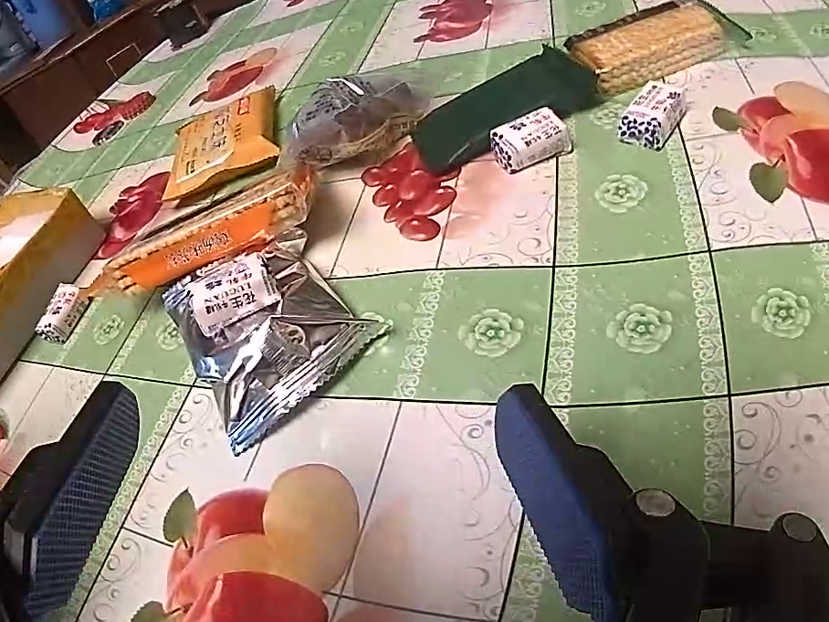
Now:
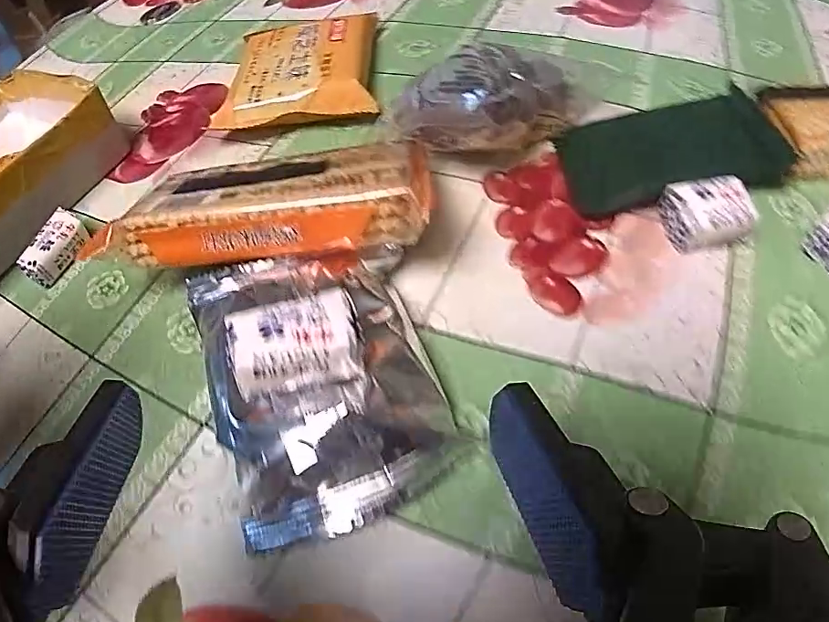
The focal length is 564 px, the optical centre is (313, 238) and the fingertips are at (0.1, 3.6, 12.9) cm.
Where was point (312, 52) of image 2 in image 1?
[227, 126]
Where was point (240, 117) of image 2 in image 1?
[182, 186]
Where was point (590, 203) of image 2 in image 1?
[437, 163]
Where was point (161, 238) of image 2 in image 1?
[138, 269]
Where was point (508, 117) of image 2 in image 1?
[358, 122]
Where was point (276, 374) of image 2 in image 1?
[220, 308]
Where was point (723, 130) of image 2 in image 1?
[534, 79]
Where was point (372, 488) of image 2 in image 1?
[303, 370]
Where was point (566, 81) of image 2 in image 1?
[404, 86]
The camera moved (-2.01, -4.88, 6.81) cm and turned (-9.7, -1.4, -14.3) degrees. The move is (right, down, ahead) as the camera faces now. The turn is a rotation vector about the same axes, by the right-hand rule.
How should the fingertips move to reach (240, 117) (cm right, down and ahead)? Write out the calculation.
Match in image 1: (182, 186)
Lens distortion: small
Without the rotation = (182, 186) rotated by (9.7, 1.4, 14.3) degrees = (221, 58)
Parallax in y = 58 - 117 = -59 px
Pixels from centre = 58 - 238 = -180 px
Depth = (focal length * move down - pixels from centre * move ahead) / parallax = (564 * (-4.88) - (-180) * 6.81) / (-59) = (-2752.32 - (-1225.8)) / (-59) = -1526.52 / (-59) = 25.9 cm
Right of the camera: about -3.4 cm
Down from the camera: about -5.7 cm
Offset = (right, down, depth) - fingertips = (-3.4, -5.7, 25.9) - (0.1, 3.6, 12.9) = (-3.5, -9.3, 13.0) cm
Between the fingers? no
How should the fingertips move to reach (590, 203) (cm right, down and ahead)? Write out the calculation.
Match in image 1: (437, 163)
Lens distortion: too large to triangulate
Depth by eye: about 17.7 cm
Right of the camera: about 9.5 cm
Down from the camera: about -1.2 cm
Offset = (right, down, depth) - fingertips = (9.5, -1.2, 17.7) - (0.1, 3.6, 12.9) = (9.4, -4.8, 4.8) cm
Between the fingers? no
